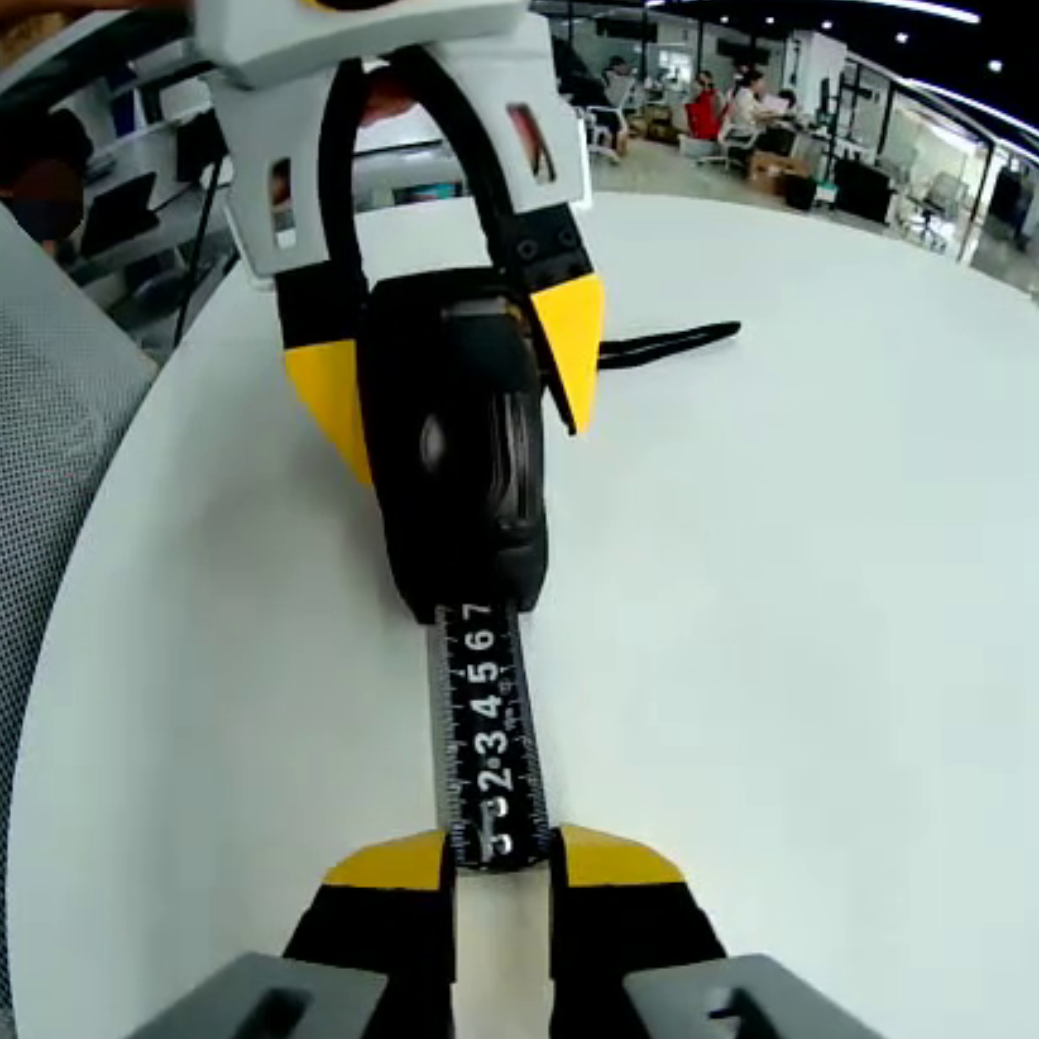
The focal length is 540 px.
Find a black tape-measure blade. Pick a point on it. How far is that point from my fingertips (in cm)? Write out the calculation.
Where the fingertips would meet: pixel (523, 826), depth: about 12.5 cm
Black tape-measure blade: pixel (494, 810), depth: about 11.7 cm
Forward = object depth - fingertip depth = 11.7 - 12.5 = -0.8 cm
Right of the fingertips: about -0.7 cm
Down from the fingertips: about -0.8 cm
Distance = sqrt(forward^2 + right^2 + down^2) = sqrt((-0.8)^2 + (-0.7)^2 + (-0.8)^2) = 1.3 cm
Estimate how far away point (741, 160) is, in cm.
305.3
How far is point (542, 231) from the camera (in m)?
0.123
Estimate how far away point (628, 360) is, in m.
0.234
